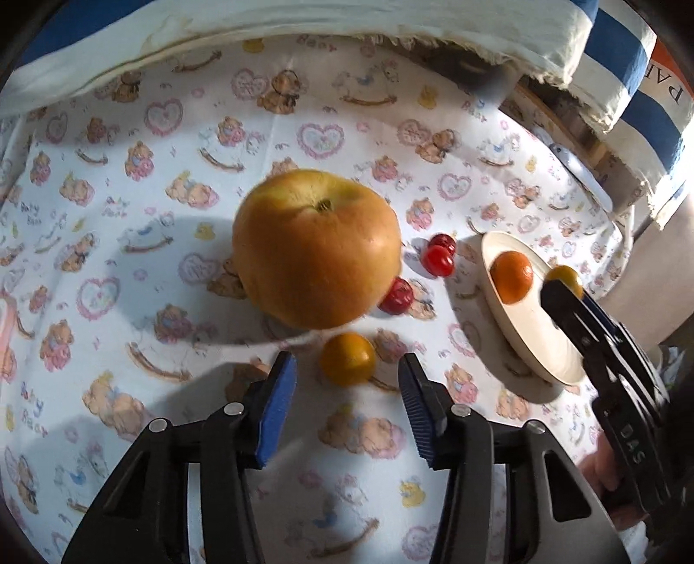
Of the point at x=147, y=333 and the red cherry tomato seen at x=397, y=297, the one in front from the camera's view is the point at x=147, y=333.
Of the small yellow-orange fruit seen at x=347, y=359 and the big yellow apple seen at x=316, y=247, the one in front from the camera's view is the big yellow apple.
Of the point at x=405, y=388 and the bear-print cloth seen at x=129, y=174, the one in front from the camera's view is the point at x=405, y=388.
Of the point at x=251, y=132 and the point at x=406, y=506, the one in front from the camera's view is the point at x=406, y=506.
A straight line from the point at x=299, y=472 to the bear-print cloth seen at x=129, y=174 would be 25 centimetres long.
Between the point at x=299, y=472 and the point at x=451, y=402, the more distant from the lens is the point at x=299, y=472.
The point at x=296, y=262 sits 10 centimetres from the camera.
